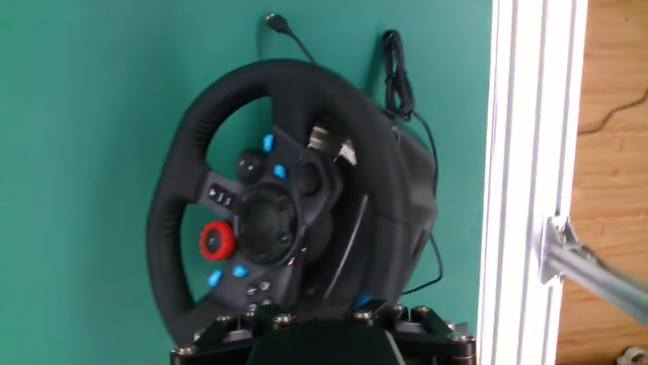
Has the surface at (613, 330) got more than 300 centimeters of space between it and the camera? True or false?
false

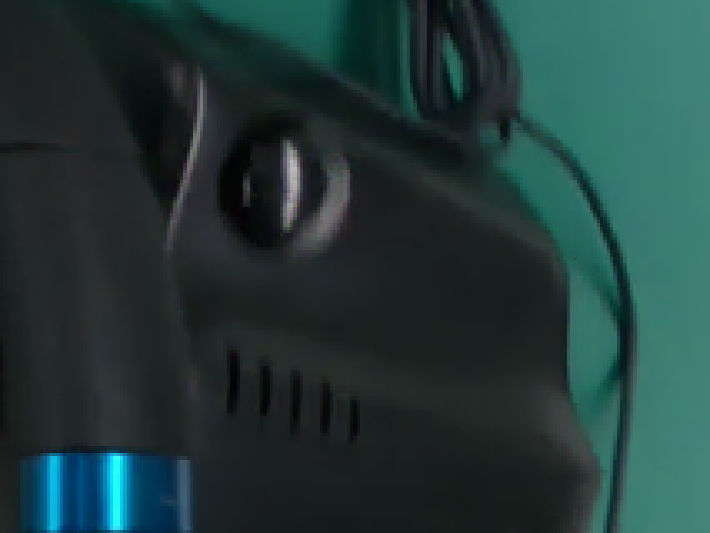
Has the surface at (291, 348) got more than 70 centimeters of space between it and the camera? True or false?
false

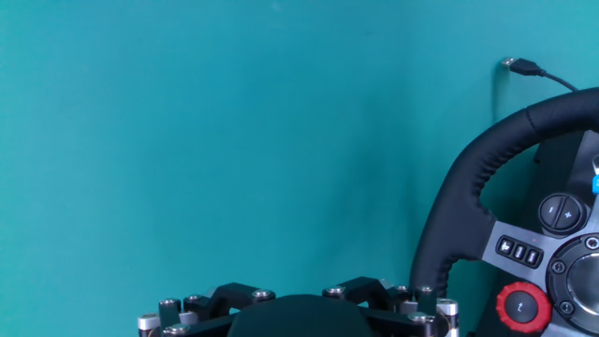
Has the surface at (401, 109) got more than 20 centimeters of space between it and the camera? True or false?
true

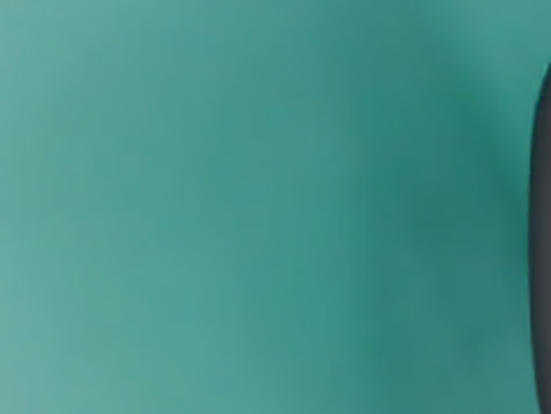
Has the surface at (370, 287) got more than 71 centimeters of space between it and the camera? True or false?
false

